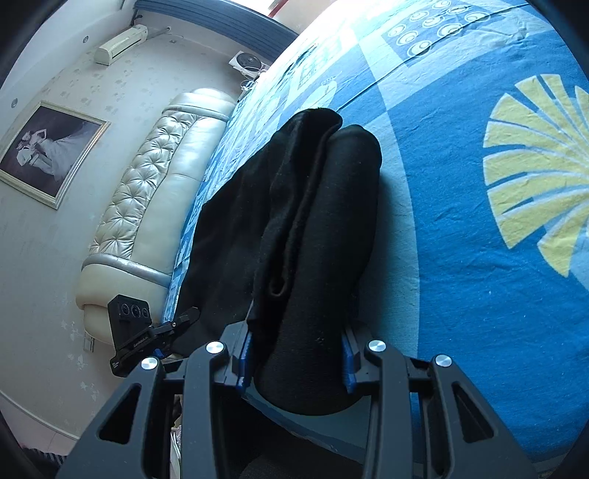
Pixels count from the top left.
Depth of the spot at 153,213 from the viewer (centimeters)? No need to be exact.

About 107 centimeters from the camera.

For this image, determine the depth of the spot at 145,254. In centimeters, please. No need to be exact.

I'd say 99 centimeters.

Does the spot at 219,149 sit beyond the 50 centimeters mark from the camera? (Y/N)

Y.

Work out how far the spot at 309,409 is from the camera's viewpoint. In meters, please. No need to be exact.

Roughly 0.08 meters from the viewpoint.

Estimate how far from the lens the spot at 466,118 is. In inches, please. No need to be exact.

I'd say 4 inches.

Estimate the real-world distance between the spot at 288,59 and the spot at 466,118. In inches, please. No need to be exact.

That's roughly 38 inches.

